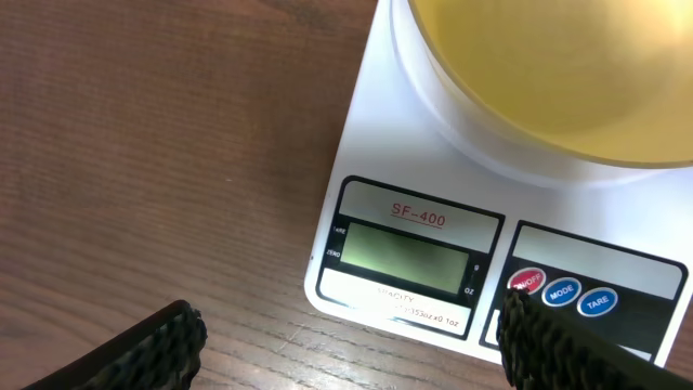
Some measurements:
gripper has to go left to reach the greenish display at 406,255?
no
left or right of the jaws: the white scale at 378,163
right
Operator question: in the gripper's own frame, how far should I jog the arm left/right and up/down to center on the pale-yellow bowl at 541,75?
7.2 cm right, 5.5 cm up
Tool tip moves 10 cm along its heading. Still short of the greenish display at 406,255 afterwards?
no
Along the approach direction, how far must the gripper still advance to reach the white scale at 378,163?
6.8 cm
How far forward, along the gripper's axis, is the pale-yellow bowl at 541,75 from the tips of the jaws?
6.5 cm
